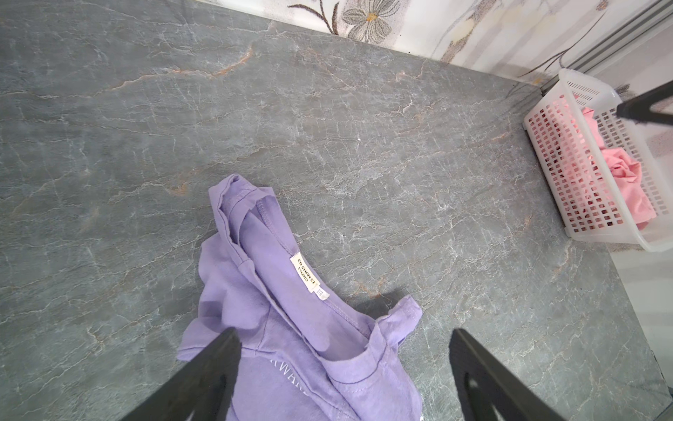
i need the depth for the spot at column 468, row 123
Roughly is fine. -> 49 cm
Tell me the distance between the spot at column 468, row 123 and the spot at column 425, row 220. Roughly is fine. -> 25 cm
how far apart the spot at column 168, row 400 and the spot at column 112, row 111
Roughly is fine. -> 32 cm
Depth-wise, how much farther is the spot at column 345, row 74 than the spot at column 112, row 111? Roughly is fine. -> 15 cm
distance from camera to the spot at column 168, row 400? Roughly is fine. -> 6 cm
